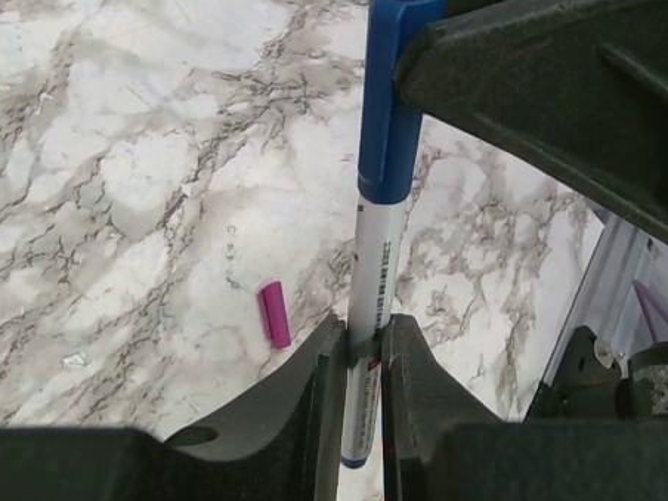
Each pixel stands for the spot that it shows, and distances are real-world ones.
The spot at (83,376) and the spot at (588,460) sit about 31 centimetres from each other.
The straight-line distance between the spot at (135,52) and the spot at (497,407) is 37 centimetres.
Looking at the spot at (478,247) and the spot at (577,43), what sits nearer the lens is the spot at (577,43).
